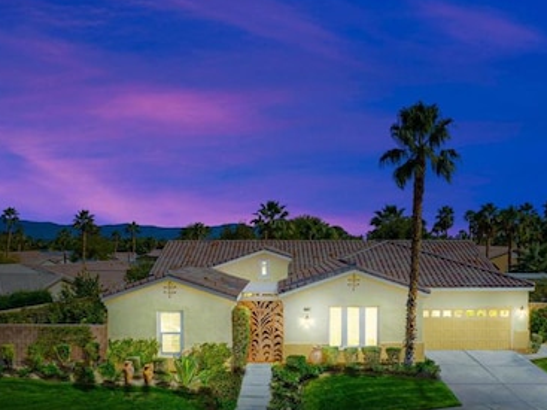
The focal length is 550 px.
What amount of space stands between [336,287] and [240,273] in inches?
541

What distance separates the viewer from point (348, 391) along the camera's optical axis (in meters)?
18.9

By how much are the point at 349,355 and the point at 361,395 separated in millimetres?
4461

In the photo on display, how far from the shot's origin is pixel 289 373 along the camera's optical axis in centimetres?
2058

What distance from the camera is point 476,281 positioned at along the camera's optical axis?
2606 cm

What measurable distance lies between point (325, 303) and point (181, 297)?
20.9 ft

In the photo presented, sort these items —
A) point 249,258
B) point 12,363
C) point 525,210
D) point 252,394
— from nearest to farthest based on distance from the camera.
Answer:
point 252,394 → point 12,363 → point 249,258 → point 525,210

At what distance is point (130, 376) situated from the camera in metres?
19.6

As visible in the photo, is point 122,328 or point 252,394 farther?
point 122,328

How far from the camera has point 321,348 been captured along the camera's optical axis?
2303cm

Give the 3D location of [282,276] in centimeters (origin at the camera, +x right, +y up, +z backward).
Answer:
(64, -494, -3707)

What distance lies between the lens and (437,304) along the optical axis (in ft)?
84.8

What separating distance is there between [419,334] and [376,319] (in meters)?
2.08

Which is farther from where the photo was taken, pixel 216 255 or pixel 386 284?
pixel 216 255

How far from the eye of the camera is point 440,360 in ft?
77.5

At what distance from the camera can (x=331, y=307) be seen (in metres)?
24.1

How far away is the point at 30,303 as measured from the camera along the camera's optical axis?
125 feet

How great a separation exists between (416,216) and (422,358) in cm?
647

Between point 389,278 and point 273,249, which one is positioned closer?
point 389,278

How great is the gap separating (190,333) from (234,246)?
17108 millimetres

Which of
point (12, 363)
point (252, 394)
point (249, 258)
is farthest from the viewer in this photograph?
point (249, 258)

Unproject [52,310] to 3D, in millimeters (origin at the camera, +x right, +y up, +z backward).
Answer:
(-11021, -5362, -27703)

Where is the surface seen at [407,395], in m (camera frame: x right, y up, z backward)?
(4.63, -6.60, -18.28)
